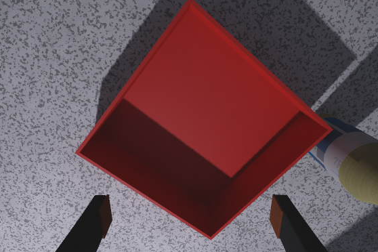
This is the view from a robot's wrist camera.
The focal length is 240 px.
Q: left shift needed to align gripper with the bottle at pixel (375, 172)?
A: no
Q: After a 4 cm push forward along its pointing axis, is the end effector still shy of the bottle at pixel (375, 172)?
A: yes
